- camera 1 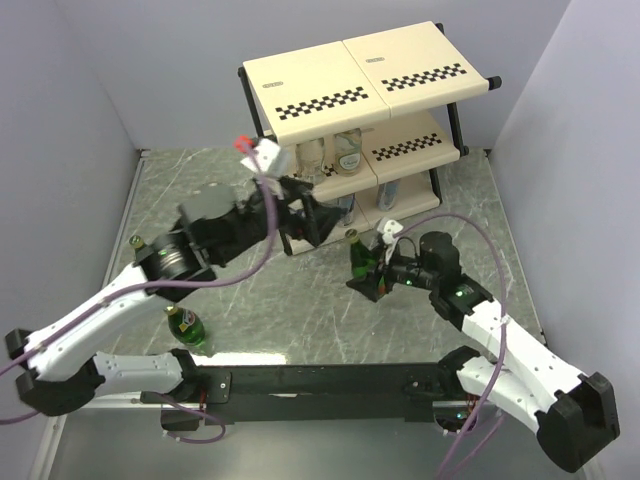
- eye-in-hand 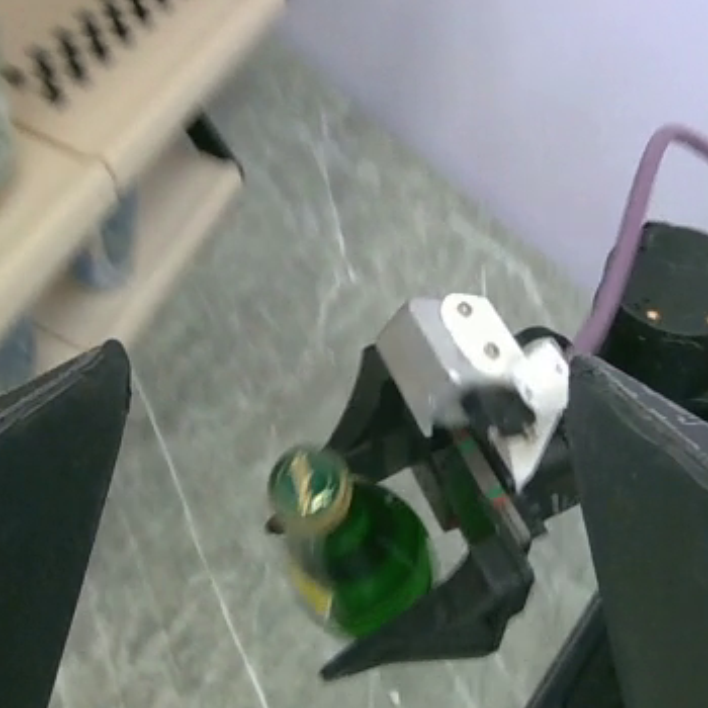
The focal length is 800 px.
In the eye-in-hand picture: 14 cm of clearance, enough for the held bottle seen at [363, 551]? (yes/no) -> Yes
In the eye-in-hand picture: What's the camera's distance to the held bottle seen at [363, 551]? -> I'd estimate 31.6 cm.
